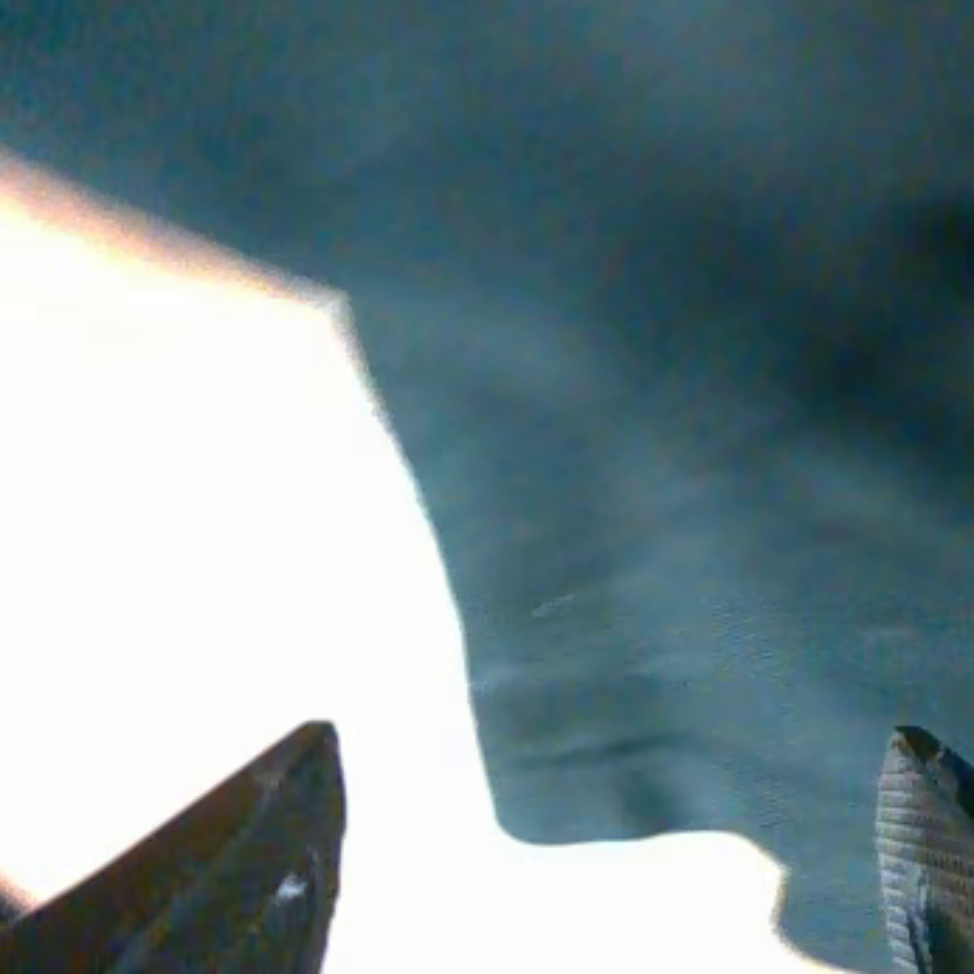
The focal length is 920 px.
Measure the sideways offset of the black garment near x=938, y=311 from the jaws. No need to be exact.
Answer:
About 5 cm to the right, I think.
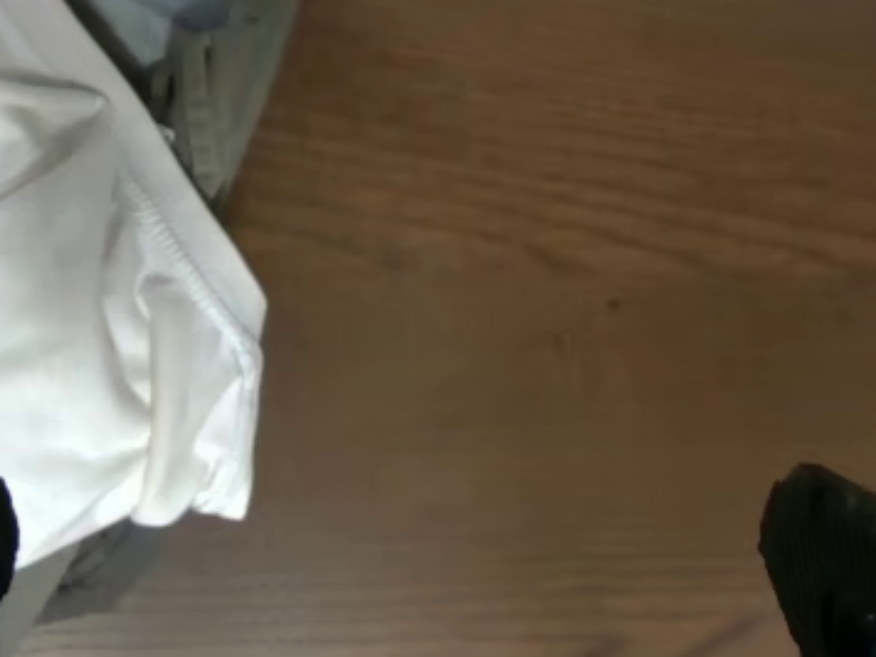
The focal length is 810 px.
Measure the sideways offset of the grey garment near x=225, y=62 from the jaws. No need to be exact.
Answer:
About 6 cm to the left, I think.
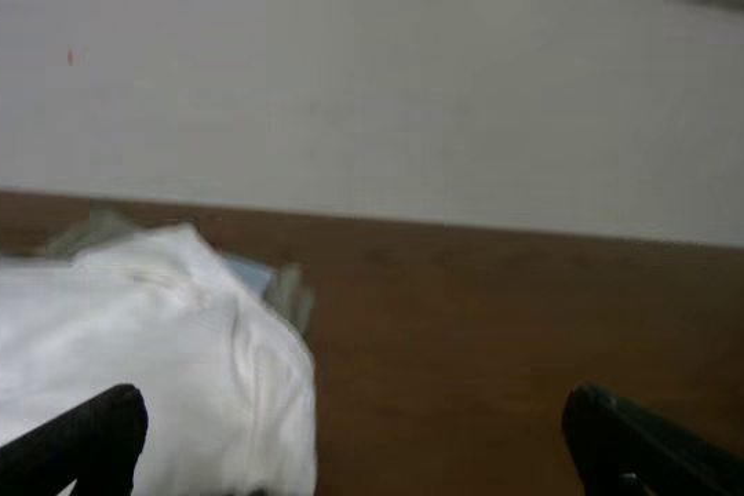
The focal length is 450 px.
Measure the sideways offset of the white garment near x=43, y=331 from the jaws. No need to be exact.
Answer:
About 18 cm to the left, I think.
